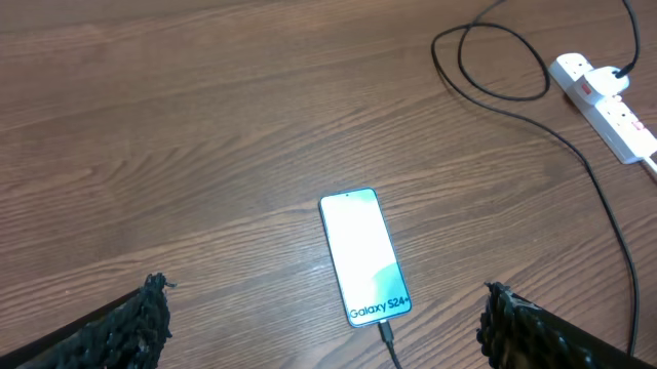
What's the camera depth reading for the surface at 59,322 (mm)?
339 mm
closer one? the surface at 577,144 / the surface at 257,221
The surface at 257,221
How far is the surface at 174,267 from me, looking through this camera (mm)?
374 mm
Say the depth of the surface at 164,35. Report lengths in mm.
515 mm
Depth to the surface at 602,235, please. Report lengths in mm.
458 mm
